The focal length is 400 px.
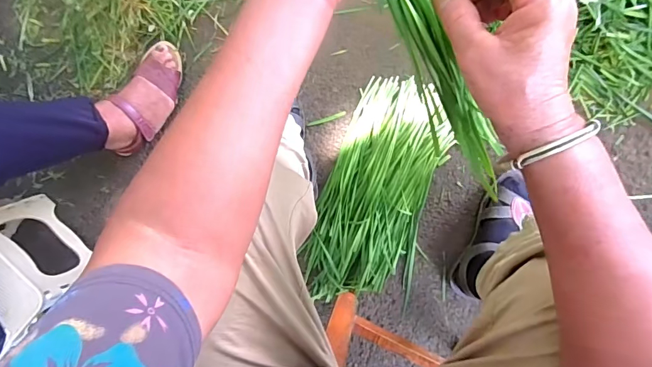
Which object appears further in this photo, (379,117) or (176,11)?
(176,11)

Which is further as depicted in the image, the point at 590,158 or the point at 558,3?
the point at 590,158

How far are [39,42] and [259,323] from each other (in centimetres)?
82.8

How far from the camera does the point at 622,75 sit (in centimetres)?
68.1

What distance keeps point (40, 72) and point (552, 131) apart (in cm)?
96.7

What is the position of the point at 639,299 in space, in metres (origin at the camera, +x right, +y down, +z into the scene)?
(0.186, 0.069, 0.240)

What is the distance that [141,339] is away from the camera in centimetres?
21.4

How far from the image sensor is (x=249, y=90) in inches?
10.74

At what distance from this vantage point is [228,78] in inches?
10.69

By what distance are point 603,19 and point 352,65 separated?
0.411 meters

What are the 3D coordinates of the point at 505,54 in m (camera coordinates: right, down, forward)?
(0.105, -0.075, 0.236)

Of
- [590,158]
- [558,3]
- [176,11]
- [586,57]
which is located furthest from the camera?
[176,11]

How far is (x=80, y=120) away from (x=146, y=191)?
18.37 inches

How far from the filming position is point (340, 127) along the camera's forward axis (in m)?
0.766

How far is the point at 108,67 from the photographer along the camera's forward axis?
0.808m

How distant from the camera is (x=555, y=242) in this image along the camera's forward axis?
0.878ft

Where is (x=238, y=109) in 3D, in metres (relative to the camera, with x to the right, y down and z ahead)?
(-0.059, -0.050, 0.273)

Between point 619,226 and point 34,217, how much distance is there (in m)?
0.943

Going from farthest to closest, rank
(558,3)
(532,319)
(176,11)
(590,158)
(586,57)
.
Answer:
(176,11) → (586,57) → (532,319) → (590,158) → (558,3)

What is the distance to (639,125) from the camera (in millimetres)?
695

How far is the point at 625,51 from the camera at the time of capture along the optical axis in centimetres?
65.8

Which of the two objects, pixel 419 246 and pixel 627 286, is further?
pixel 419 246

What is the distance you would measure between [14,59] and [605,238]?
3.504ft
